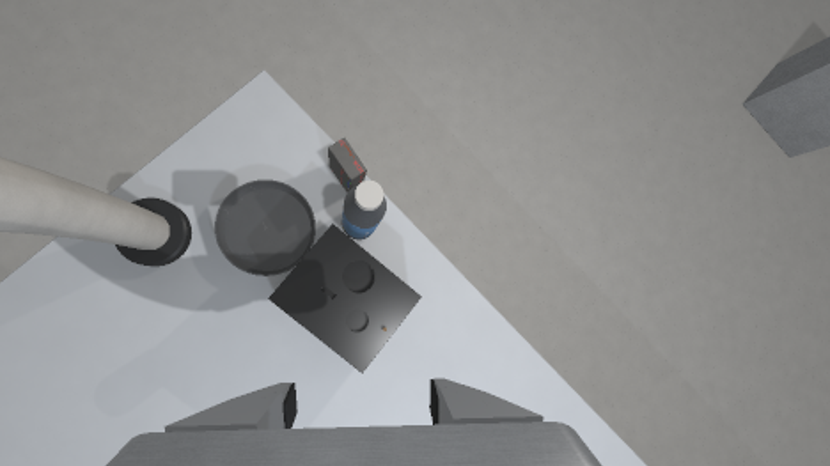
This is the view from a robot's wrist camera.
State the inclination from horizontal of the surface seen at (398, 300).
Approx. 0°
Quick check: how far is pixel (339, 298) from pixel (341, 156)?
Approx. 18 cm
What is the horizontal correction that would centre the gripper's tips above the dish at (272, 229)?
Approx. 17 cm
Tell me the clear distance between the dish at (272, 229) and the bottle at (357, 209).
Approx. 4 cm
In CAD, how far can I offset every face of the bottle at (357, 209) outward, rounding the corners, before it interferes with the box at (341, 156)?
Approx. 2 cm
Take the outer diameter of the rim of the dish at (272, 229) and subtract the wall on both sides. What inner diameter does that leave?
Approx. 13 cm
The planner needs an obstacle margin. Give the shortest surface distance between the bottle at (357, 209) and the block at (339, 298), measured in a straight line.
Approx. 1 cm
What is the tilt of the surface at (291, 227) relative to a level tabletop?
Approx. 0°
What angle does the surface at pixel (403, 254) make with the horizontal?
Approx. 0°
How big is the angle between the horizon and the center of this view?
Approx. 74°
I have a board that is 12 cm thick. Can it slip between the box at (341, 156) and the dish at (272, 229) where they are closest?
Nope
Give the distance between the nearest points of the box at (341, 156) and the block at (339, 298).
Approx. 6 cm
